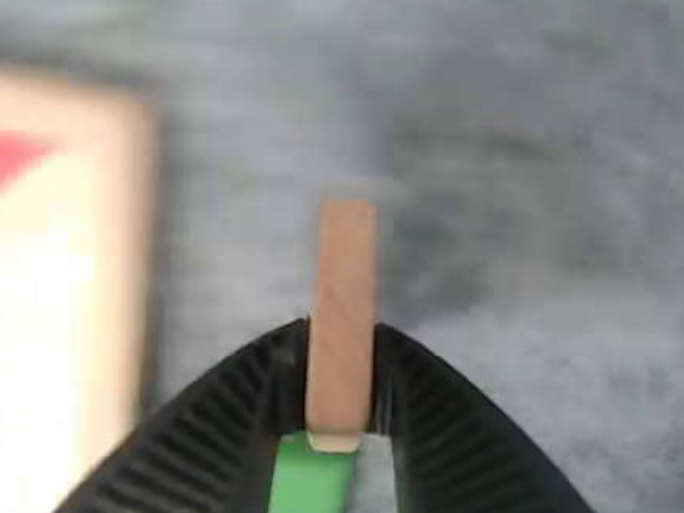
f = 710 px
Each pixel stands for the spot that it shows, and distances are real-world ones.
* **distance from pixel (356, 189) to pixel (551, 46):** 1.6 in
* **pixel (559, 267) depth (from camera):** 5.2 in
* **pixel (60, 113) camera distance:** 4.6 in
